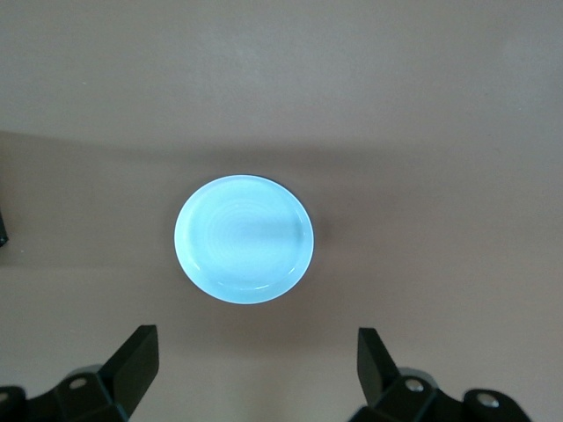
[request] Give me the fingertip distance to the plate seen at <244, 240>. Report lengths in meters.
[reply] Approximately 0.313 m
